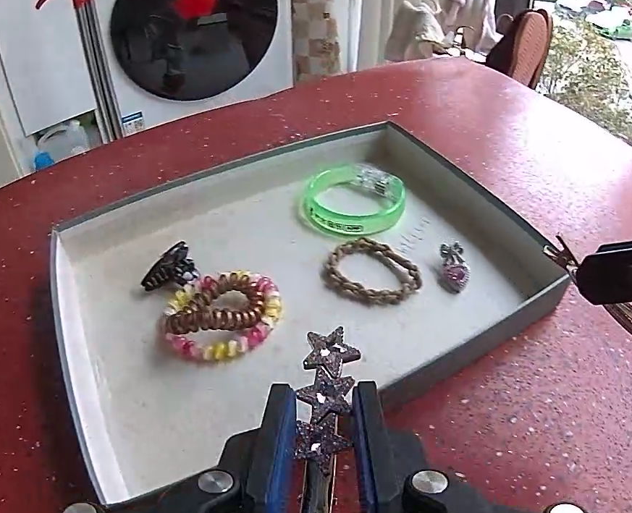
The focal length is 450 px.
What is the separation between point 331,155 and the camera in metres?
0.370

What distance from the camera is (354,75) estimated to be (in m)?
0.552

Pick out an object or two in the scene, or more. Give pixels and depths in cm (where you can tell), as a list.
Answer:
- braided band (373,270)
- green bangle (357,204)
- grey tray (71,338): 22.9 cm
- glittery star hair clip (324,367): 13.5 cm
- pink charm (454,270): 27.8 cm
- gold metal hair clip (621,312): 14.8 cm

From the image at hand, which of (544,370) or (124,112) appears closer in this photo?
(544,370)

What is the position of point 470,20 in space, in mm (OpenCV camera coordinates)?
(355, -557, 896)

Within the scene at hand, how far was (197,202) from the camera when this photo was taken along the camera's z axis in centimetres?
33.2

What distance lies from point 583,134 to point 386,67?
27.8 centimetres

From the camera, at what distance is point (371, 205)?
34.3 cm

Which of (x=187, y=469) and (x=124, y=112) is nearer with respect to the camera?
(x=187, y=469)

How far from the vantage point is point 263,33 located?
1.244 metres

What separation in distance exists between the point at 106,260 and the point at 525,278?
300 millimetres

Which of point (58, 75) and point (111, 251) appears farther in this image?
point (58, 75)

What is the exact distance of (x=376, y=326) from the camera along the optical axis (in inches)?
10.16

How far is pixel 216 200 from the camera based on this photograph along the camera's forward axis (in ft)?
1.114

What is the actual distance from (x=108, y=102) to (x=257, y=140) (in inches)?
30.48

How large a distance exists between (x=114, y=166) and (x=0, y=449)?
0.292 meters

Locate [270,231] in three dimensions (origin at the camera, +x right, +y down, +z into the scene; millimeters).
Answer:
(-33, -18, 322)

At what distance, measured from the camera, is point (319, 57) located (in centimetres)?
144.8
